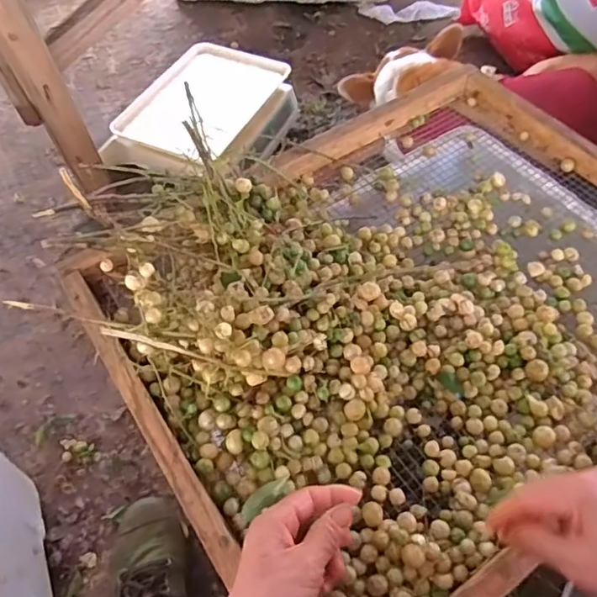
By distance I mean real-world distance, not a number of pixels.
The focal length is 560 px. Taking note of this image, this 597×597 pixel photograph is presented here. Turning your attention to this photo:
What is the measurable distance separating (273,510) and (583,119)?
896mm

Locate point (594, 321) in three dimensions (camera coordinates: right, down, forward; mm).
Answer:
(284, 22, 540)

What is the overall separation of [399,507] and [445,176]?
39.3cm

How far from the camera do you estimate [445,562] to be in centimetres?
42.3

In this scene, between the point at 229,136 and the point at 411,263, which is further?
the point at 229,136

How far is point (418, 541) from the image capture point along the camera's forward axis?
429 millimetres

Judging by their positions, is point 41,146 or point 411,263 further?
point 41,146

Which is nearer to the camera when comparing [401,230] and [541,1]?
[401,230]

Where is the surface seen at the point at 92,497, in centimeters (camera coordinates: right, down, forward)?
(-27.8, 26.9, 76.2)

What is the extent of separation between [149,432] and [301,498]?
0.480 feet

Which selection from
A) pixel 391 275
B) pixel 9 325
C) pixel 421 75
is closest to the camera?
pixel 391 275

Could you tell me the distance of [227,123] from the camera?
3.434 feet

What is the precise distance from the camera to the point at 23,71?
0.81 metres

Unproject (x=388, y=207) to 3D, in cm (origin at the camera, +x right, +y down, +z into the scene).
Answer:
(10.3, -10.5, 64.6)

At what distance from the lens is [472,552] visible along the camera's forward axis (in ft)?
1.39

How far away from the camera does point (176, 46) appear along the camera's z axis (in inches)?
53.20

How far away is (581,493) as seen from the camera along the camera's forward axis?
1.104 ft

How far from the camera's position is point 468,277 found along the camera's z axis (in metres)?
0.57

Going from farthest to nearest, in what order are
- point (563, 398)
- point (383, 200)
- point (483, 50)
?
point (483, 50)
point (383, 200)
point (563, 398)

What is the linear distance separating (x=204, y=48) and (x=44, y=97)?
0.41m

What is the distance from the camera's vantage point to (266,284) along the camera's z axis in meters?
0.50

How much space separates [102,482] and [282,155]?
1.653 ft

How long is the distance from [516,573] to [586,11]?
1020 millimetres
